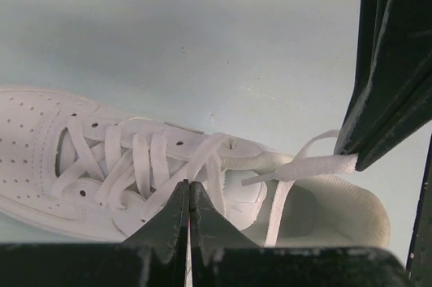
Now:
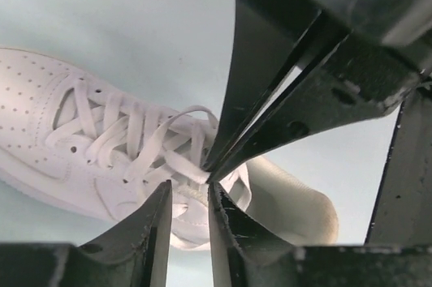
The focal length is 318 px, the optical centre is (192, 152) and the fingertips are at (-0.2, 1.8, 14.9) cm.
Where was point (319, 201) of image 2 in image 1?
[364, 200]
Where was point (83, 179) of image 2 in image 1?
[100, 219]
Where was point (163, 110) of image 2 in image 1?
[170, 136]
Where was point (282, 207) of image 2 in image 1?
[324, 206]
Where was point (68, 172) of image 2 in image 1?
[84, 214]
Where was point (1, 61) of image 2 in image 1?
out of view
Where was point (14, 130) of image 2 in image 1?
[17, 182]
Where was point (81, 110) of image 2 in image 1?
[80, 151]
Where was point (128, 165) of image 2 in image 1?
[142, 205]
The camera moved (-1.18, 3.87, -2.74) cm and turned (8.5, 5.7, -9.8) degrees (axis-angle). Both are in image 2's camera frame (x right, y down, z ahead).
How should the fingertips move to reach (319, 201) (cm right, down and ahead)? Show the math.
Same point in image 1: (364, 200)
Lens distortion: small
With the camera's turn undone = (364, 200) rotated by (-8.5, -5.7, 9.8) degrees = (317, 272)
Parallax in y = 272 - 201 = 71 px
Pixels from centre = 272 - 152 = 120 px
Depth = (focal length × move down - pixels from centre × move ahead) / parallax = (318 × 3.87 - 120 × (-2.74)) / 71 = (1230.66 - (-328.8)) / 71 = 1559.46 / 71 = 22.0 cm
Right of the camera = (x - centre x) × depth / focal length = (319 - 192) × 22.0 / 318 = 8.8 cm
Down from the camera = (y - centre y) × depth / focal length = (201 - 152) × 22.0 / 318 = 3.4 cm
Offset = (right, down, depth) - fingertips = (8.8, 3.4, 22.0) - (-0.2, 1.8, 14.9) = (9.0, 1.6, 7.1) cm
Would closing now pinch that exact spot? no
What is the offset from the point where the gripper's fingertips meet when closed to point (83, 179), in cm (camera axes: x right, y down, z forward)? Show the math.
Same point in image 1: (100, 219)
Lens distortion: small
With the camera's turn undone = (100, 219) rotated by (-8.5, -5.7, 9.8) degrees = (45, 252)
Parallax in y = 252 - 179 = 73 px
Pixels from centre = 252 - 152 = 100 px
Depth = (focal length × move down - pixels from centre × move ahead) / parallax = (318 × 3.87 - 100 × (-2.74)) / 73 = (1230.66 - (-274)) / 73 = 1504.66 / 73 = 20.6 cm
Right of the camera = (x - centre x) × depth / focal length = (83 - 192) × 20.6 / 318 = -7.1 cm
Down from the camera = (y - centre y) × depth / focal length = (179 - 152) × 20.6 / 318 = 1.7 cm
Offset = (right, down, depth) - fingertips = (-7.1, 1.7, 20.6) - (-0.2, 1.8, 14.9) = (-6.9, -0.1, 5.7) cm
Would closing now pinch that exact spot? no
